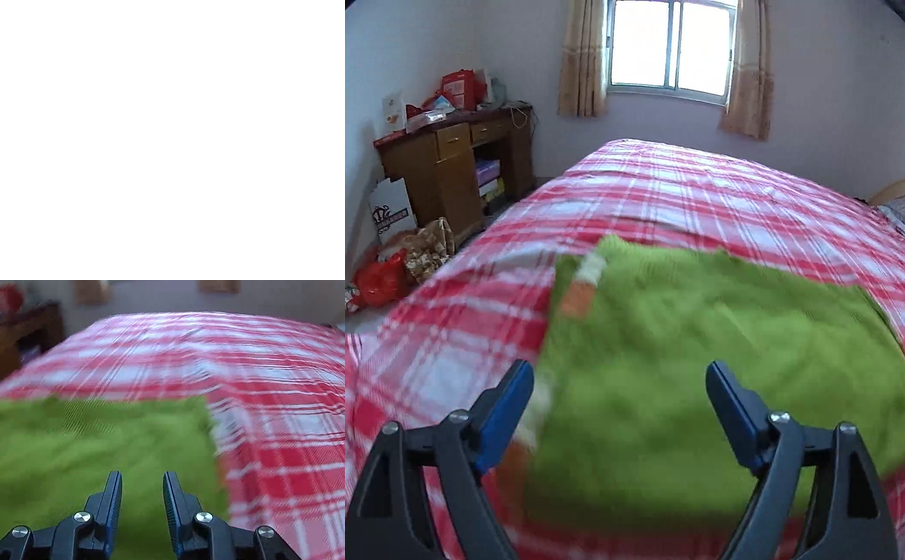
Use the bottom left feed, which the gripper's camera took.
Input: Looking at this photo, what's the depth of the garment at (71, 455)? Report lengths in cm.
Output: 20.1 centimetres.
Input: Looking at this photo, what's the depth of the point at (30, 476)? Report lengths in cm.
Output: 17.1 centimetres.
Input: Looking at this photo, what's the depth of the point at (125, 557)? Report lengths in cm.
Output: 12.1 centimetres.
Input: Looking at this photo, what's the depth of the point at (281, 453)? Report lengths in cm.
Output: 20.5 centimetres.
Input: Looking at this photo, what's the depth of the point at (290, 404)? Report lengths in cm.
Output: 27.8 centimetres.
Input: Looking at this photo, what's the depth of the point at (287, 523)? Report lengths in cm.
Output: 14.1 centimetres.
